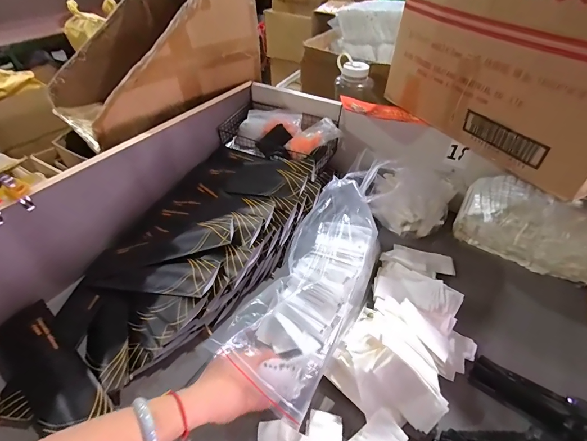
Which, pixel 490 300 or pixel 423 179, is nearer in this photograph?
pixel 490 300

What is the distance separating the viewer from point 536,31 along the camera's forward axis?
18.25 inches

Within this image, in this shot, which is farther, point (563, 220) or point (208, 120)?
point (208, 120)

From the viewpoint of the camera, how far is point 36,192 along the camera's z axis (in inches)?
20.13

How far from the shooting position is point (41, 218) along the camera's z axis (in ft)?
1.753

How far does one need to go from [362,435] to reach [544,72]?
1.869 feet

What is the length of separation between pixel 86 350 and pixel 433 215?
0.722 meters

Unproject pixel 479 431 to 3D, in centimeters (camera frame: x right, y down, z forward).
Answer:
(25.6, 29.0, 44.2)

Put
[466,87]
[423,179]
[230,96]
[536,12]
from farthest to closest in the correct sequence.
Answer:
1. [230,96]
2. [423,179]
3. [466,87]
4. [536,12]

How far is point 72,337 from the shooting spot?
0.525 meters

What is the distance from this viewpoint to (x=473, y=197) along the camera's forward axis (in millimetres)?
676

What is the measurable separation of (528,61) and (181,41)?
0.676m

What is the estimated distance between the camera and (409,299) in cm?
54.6

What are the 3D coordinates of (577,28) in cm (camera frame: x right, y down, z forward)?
(38.0, -25.6, 42.9)

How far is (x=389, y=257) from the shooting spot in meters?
0.633

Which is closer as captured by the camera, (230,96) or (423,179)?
(423,179)

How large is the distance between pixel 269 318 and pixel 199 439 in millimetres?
191

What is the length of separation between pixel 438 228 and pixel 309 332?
41.2cm

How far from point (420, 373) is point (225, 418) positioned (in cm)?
25.7

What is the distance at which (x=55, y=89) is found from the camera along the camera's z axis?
89.7 cm

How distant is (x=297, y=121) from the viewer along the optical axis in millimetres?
807

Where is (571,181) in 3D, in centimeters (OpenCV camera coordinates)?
(42.7, -6.0, 49.4)

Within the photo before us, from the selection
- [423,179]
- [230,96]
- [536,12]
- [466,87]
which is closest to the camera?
[536,12]
